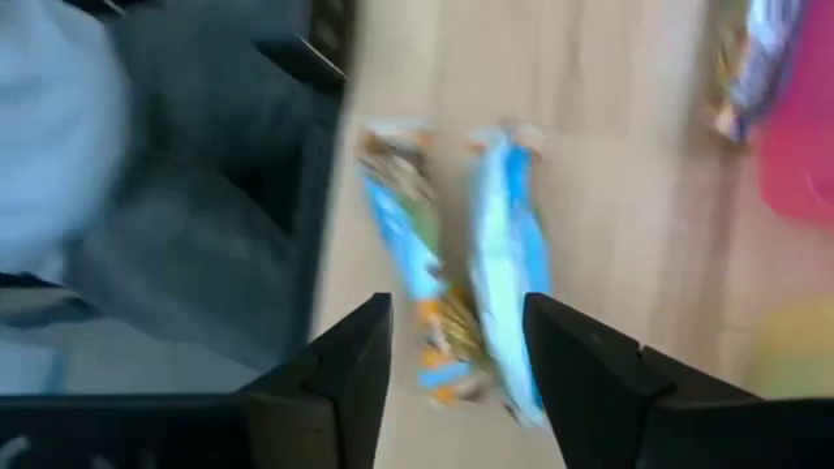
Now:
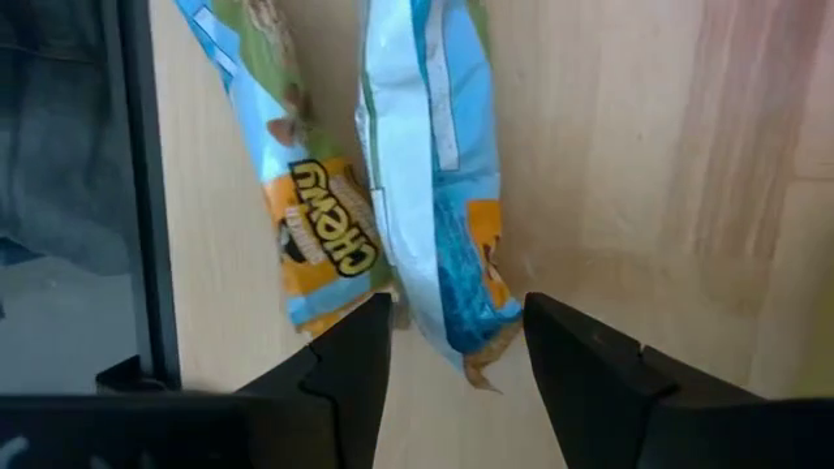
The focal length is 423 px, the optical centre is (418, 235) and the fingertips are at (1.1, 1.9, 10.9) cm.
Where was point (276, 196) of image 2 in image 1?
[426, 308]
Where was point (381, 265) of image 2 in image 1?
[482, 357]
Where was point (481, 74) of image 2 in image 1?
[543, 251]
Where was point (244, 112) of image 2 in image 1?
[409, 260]
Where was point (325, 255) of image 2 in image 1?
[450, 347]
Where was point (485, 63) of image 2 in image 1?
[545, 244]
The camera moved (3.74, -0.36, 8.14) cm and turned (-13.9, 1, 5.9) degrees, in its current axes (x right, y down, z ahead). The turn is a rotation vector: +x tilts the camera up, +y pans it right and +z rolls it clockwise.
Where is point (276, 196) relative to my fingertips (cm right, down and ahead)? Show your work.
Match in image 1: (426, 308)
Lens distortion: small
Corrected for the turn = (426, 308) rotated by (13.9, -1, -5.9) degrees = (421, 204)
Shift in x = 421 - 276 = 145 px
Pixels from centre = 421 - 418 = 3 px
Depth = (focal length * move right - pixels from centre * move ahead) / shift = (423 * 3.74 - 3 * 8.14) / 145 = (1582.02 - 24.42) / 145 = 1557.6 / 145 = 10.7 cm
Right of the camera = (x - centre x) * depth / focal length = (276 - 418) * 10.7 / 423 = -3.6 cm
Down from the camera = (y - centre y) * depth / focal length = (196 - 235) * 10.7 / 423 = -1.0 cm
From the fingertips = (right, down, depth) - fingertips = (-3.6, -1.0, 10.7) - (1.1, 1.9, 10.9) = (-4.7, -2.9, -0.2) cm
Between the fingers? no
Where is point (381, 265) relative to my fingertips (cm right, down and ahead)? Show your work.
Match in image 1: (482, 357)
Lens distortion: small
Corrected for the turn = (482, 357) rotated by (13.9, -1, -5.9) degrees = (479, 245)
Shift in x = 479 - 381 = 98 px
Pixels from centre = 479 - 418 = 61 px
Depth = (focal length * move right - pixels from centre * move ahead) / shift = (423 * 3.74 - 61 * 8.14) / 98 = (1582.02 - 496.54) / 98 = 1085.48 / 98 = 11.1 cm
Right of the camera = (x - centre x) * depth / focal length = (381 - 418) * 11.1 / 423 = -1.0 cm
Down from the camera = (y - centre y) * depth / focal length = (265 - 235) * 11.1 / 423 = 0.8 cm
From the fingertips = (right, down, depth) - fingertips = (-1.0, 0.8, 11.1) - (1.1, 1.9, 10.9) = (-2.1, -1.1, 0.2) cm
Between the fingers? maybe
